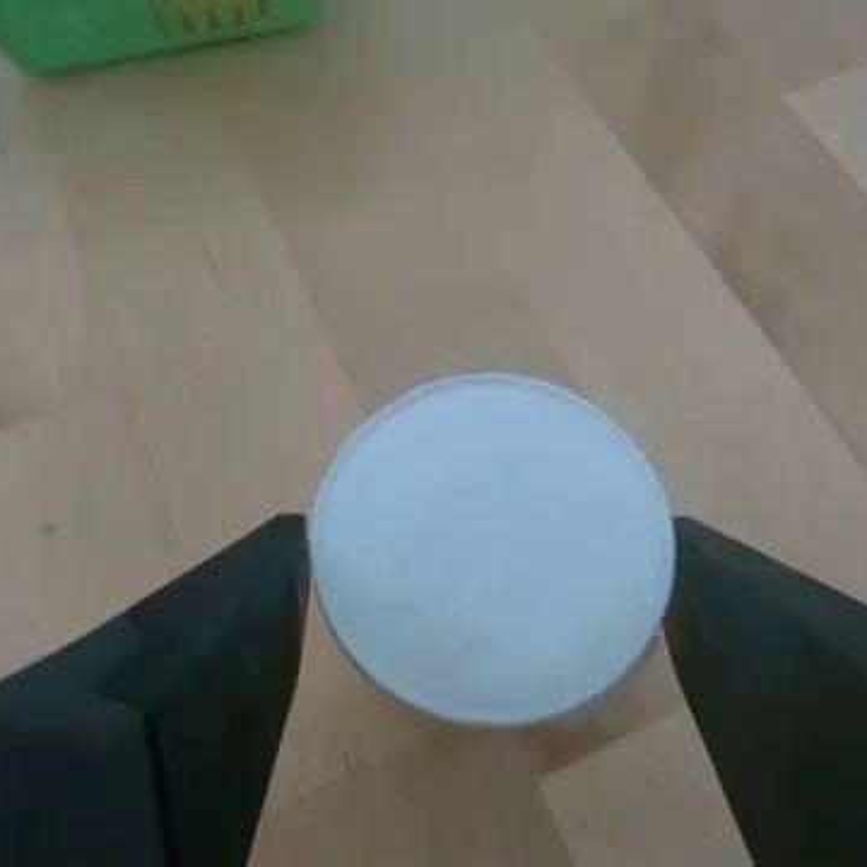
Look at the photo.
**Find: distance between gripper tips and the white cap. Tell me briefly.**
1.3 centimetres, roughly.

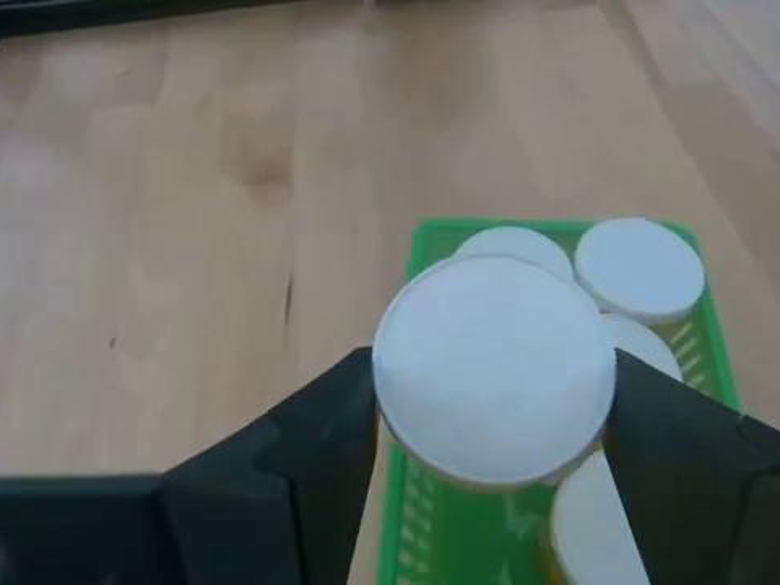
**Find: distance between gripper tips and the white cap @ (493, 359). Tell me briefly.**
1.3 centimetres, roughly.

